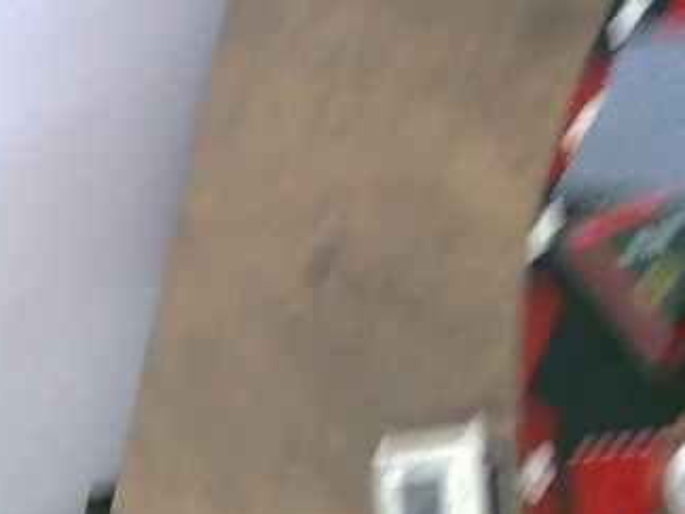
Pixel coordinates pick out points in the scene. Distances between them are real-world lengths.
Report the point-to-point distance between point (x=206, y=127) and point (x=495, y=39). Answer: 29.6 centimeters
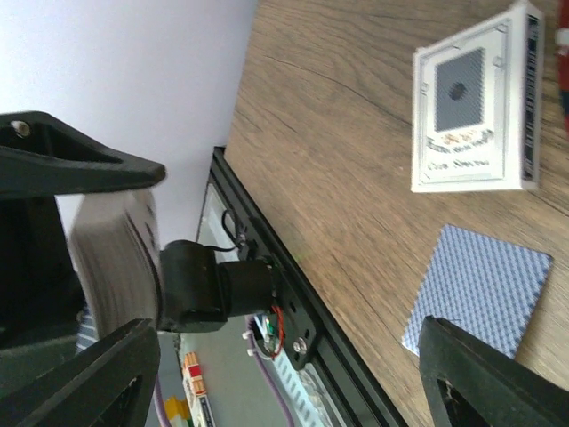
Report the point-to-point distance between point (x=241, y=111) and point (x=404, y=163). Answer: 32.2 centimeters
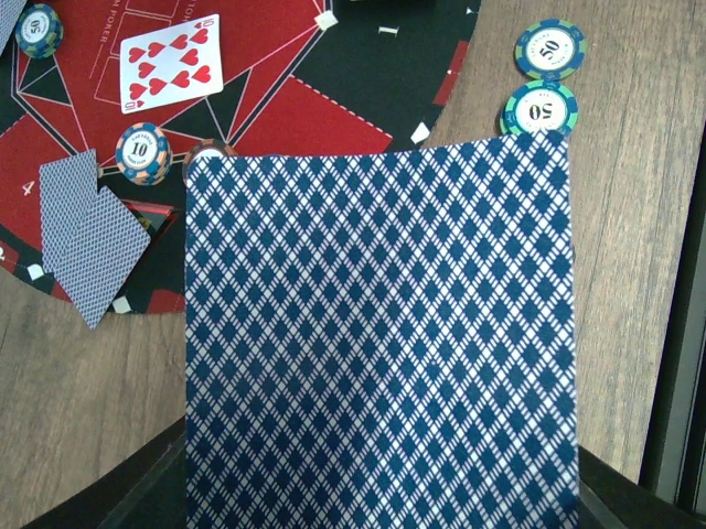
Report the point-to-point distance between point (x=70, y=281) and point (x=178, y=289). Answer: 8.9 centimeters
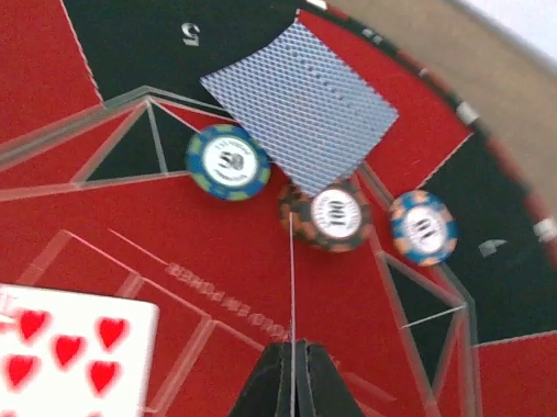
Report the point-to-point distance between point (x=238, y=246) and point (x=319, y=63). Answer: 12.3 centimeters
